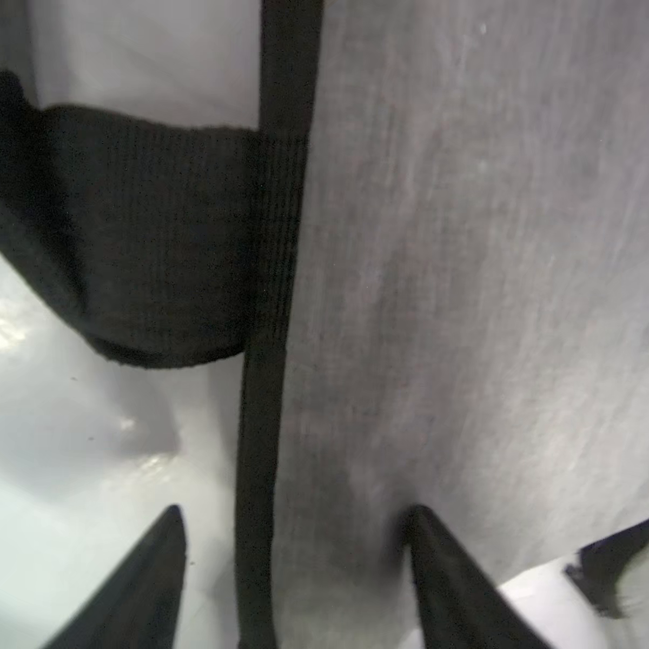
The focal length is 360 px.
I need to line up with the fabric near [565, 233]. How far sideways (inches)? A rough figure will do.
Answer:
right 3 inches
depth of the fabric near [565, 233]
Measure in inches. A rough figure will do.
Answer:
about 4 inches
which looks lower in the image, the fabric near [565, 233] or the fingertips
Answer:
the fingertips
